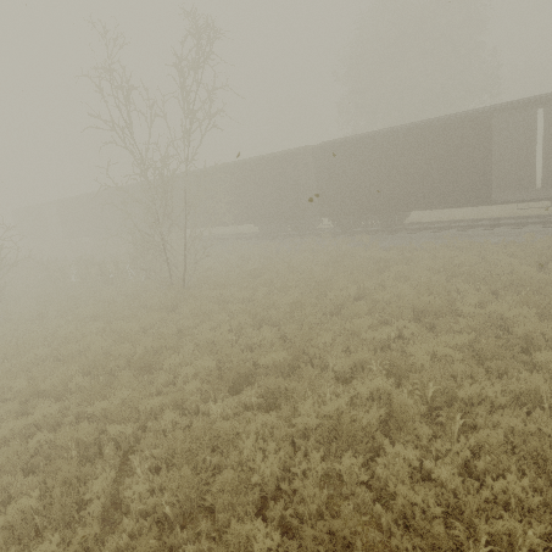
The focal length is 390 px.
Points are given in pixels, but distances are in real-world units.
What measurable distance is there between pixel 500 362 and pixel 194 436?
226 inches

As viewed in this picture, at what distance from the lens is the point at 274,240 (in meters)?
23.7

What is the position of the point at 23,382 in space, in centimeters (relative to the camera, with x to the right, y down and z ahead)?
(-608, 255, 887)

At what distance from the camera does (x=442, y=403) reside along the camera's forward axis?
6.66 meters

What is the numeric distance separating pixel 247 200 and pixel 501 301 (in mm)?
16063

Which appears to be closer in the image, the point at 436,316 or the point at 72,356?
the point at 436,316

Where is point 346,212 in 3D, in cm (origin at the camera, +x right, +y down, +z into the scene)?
(354, -321, 2037)

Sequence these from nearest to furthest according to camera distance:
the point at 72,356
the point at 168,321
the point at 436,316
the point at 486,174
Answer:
the point at 436,316 → the point at 72,356 → the point at 168,321 → the point at 486,174

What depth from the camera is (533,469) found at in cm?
511

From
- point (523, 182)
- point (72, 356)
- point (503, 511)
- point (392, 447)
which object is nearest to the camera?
point (503, 511)

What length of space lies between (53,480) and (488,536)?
5843mm

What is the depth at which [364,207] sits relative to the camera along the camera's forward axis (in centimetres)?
1977

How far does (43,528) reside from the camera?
521 cm

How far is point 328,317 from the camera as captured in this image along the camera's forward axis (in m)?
11.0

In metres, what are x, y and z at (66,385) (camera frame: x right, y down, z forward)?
(-5.02, 2.63, 8.90)

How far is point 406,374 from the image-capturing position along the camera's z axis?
7409 millimetres

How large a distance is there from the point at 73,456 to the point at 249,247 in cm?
1815

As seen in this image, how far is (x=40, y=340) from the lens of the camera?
1245cm

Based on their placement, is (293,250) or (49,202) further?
(49,202)

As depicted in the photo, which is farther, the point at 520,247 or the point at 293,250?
the point at 293,250

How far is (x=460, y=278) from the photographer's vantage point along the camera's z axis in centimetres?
1279

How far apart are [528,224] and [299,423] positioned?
50.1ft
